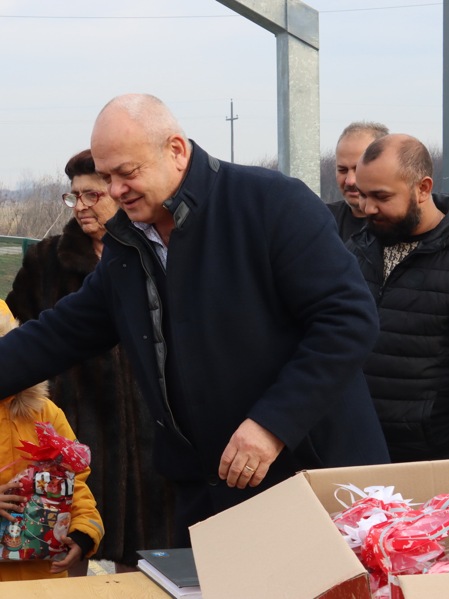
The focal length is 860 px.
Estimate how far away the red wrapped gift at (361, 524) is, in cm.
155.7
